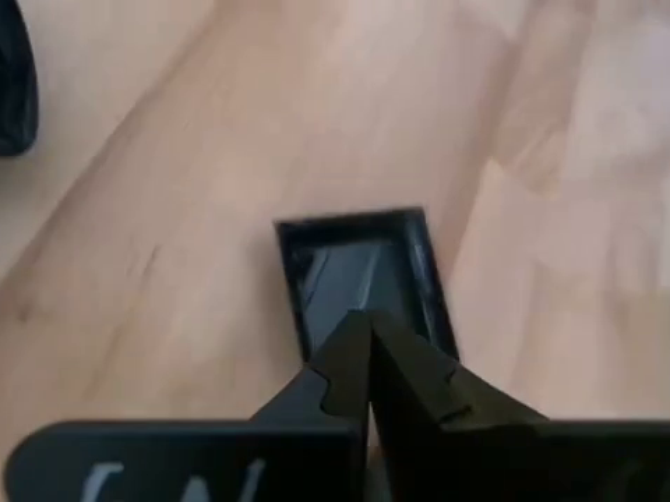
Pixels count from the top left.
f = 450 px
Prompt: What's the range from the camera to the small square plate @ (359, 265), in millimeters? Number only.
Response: 172

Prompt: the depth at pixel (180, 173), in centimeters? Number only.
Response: 15.3

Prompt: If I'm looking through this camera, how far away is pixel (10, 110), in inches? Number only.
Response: 4.5

